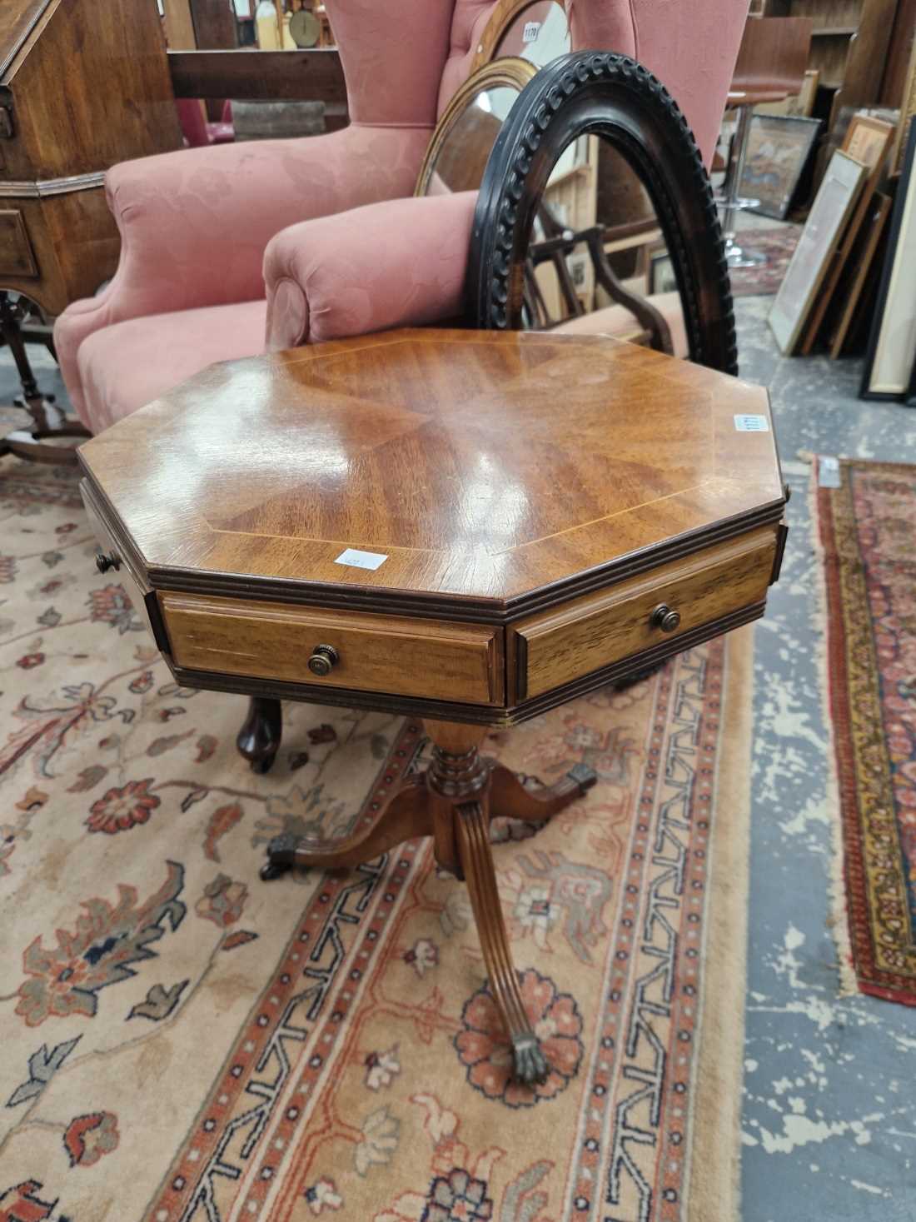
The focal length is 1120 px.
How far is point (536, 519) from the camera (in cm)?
101.5
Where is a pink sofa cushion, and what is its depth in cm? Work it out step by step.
Location: (162, 355)
Opposite edges: (84, 386), (265, 313)
Span in pixels = √((265 − 84)² + (386 − 313)²) = 195 px
Physical span ≈ 29.3 cm
Depth = focal length × physical span / span in pixels = 1120 × 29.3 / 195 = 168.3 cm
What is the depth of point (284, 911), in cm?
140.7
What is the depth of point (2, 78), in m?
1.949
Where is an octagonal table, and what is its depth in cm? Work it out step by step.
Location: (440, 550)
Opposite edges: (104, 568), (782, 531)
Span in pixels = √((782 − 104)² + (568 − 531)²) = 679 px
Physical span ≈ 63.4 cm
Depth = focal length × physical span / span in pixels = 1120 × 63.4 / 679 = 104.6 cm
